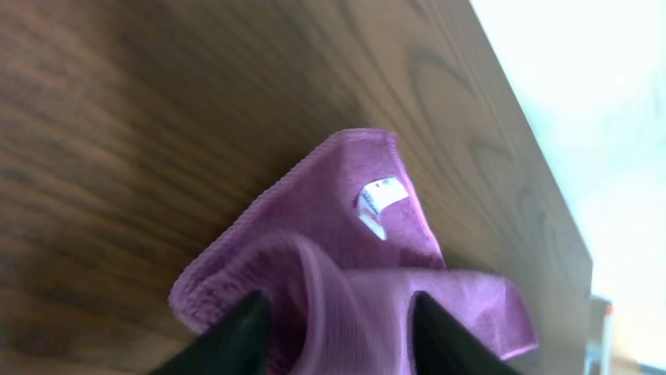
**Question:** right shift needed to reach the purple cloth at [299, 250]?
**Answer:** No.

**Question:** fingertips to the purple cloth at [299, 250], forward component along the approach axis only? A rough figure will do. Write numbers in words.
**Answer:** Three centimetres.

